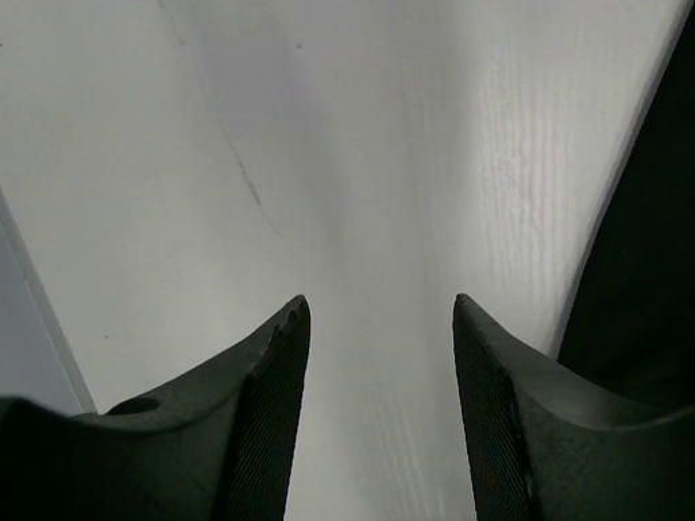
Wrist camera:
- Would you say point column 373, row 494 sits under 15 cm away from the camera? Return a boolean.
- false
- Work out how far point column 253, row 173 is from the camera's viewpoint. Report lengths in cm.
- 23.7 cm
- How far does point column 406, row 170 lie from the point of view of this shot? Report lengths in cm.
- 22.4 cm
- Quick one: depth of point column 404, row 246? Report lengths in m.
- 0.239 m
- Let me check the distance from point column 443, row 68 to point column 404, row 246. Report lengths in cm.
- 7.9 cm
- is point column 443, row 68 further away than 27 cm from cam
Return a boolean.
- false
